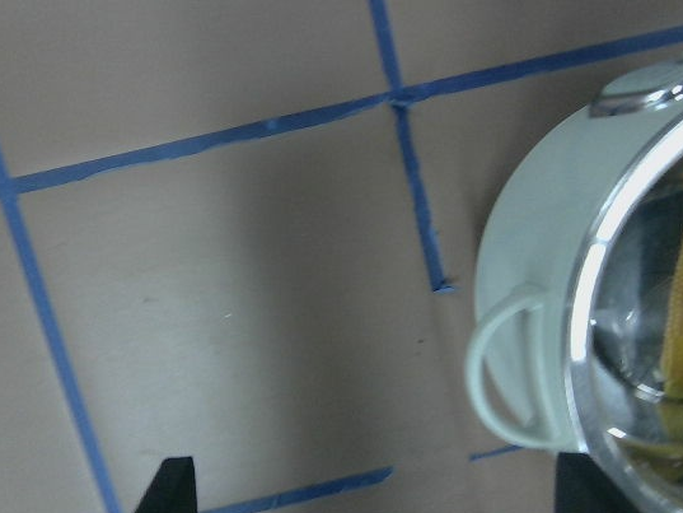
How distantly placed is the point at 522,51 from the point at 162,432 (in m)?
0.33

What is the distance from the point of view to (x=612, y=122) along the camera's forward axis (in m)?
0.28

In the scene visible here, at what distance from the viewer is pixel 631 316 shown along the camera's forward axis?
35.3 cm

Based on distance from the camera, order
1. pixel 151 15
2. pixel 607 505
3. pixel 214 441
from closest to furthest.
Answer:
pixel 607 505
pixel 151 15
pixel 214 441

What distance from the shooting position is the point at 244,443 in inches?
15.13

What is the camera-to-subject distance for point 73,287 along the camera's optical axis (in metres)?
0.36

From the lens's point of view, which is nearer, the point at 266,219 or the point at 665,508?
the point at 665,508

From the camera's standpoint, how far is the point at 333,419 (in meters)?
0.39

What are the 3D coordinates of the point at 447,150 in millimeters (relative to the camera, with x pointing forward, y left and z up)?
(365, -65, 65)

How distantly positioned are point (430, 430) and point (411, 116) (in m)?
0.20

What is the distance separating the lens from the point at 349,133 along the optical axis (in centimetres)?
35.9

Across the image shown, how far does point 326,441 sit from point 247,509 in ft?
0.23

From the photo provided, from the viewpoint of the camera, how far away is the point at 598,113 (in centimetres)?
29.5

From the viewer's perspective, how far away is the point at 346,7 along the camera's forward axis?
348mm

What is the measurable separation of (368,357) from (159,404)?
13.7 centimetres

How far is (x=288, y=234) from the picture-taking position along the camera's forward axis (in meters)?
0.36

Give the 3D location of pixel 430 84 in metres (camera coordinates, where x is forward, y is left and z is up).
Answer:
(0.358, -0.054, 0.104)

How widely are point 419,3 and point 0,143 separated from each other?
0.26 m

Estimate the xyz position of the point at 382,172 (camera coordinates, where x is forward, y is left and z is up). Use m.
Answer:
(0.364, -0.025, 0.052)

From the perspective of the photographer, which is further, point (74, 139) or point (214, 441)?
point (214, 441)

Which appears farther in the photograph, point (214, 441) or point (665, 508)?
point (214, 441)

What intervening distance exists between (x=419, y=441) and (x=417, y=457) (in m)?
0.01

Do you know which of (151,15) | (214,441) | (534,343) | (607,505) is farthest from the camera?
(214,441)
